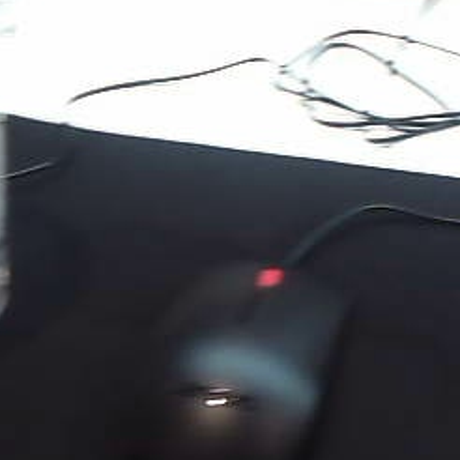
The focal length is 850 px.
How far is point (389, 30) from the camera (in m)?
0.566
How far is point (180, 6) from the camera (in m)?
0.584
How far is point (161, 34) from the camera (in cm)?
54.3
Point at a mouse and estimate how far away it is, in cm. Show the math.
Pixel: (236, 382)
Edges: (153, 352), (320, 400)
Size in pixels = √((320 - 153)² + (400 - 352)²) = 174 px
Real size ≈ 5.4 cm
Distance = focal length × real size / size in pixels = 850 × 5.4 / 174 = 26.4 cm
